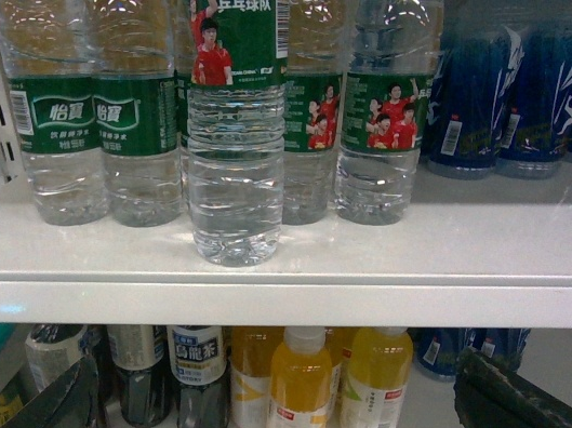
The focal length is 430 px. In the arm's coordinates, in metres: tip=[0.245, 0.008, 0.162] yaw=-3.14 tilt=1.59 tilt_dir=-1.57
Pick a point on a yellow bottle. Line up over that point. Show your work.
Yellow bottle: at (378, 372)
Going straight down, the gripper lands: below the image
Gap right in the image: about 0.143 m
Gap up in the image: about 0.276 m
Image right, in the arm's axes = (cos(yaw), sin(yaw)) = (cos(-3.14), sin(-3.14)) = (-1.000, -0.002)
Image up, in the arm's axes = (-sin(yaw), cos(yaw)) = (0.002, -1.000)
Move = gap right * image right + gap up * image up = 0.143 * (-1.000, -0.002) + 0.276 * (0.002, -1.000) = (-0.142, -0.276) m
Target = tip + move = (0.245, 0.008) + (-0.142, -0.276) = (0.103, -0.268) m
Length of the move = sqrt((-0.142)^2 + (-0.276)^2) = 0.310 m
Lined up already (within 0.02 m)? 0.310 >= 0.02, so no
